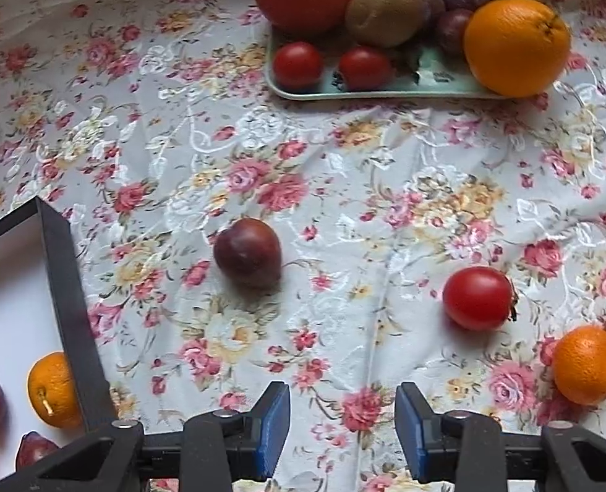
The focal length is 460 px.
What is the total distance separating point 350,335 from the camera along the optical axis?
0.779 ft

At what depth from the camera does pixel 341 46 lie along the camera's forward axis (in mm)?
315

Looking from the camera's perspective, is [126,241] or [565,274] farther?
[126,241]

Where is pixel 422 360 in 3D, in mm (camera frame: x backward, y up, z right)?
(-227, -59, 61)

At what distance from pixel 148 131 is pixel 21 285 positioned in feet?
0.457

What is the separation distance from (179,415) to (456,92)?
0.260m

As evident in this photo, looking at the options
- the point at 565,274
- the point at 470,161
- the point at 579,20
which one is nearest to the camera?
the point at 565,274

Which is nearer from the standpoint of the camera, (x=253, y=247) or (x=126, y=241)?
(x=253, y=247)

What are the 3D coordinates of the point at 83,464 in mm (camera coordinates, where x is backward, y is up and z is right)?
(-80, -44, -47)

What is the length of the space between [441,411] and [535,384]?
54mm

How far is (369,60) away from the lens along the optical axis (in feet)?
0.916

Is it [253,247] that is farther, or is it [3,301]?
[3,301]

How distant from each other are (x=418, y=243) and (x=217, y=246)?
0.362 ft

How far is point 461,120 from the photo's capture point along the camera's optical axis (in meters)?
0.284

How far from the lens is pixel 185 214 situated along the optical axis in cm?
28.1

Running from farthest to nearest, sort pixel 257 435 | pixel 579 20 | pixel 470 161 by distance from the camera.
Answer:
pixel 579 20 → pixel 470 161 → pixel 257 435

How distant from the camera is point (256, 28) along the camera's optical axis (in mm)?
342

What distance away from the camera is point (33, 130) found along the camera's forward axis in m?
0.342

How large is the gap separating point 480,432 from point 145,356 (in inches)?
8.18

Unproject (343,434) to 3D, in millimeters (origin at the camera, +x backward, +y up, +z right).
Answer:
(-218, -95, 19)

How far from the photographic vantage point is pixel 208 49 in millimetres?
340

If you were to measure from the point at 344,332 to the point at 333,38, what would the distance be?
8.42 inches

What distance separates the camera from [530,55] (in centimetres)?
22.9
